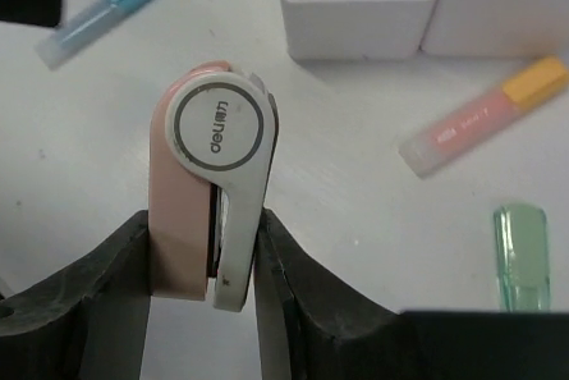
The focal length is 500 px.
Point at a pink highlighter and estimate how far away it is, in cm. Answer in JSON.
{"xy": [482, 117], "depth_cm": 31.5}
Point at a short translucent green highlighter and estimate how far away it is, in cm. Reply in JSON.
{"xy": [522, 245], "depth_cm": 28.3}
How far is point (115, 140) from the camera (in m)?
0.372
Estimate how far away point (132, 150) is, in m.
0.367
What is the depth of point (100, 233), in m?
0.348
